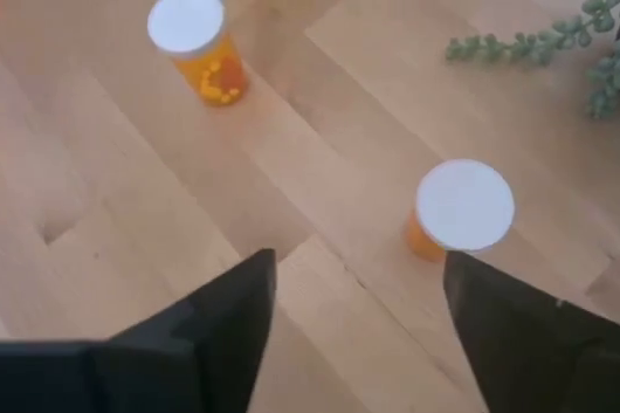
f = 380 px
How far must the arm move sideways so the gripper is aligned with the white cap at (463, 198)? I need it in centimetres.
5.4 cm right
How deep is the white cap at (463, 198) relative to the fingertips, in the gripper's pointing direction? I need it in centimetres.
7.0 cm
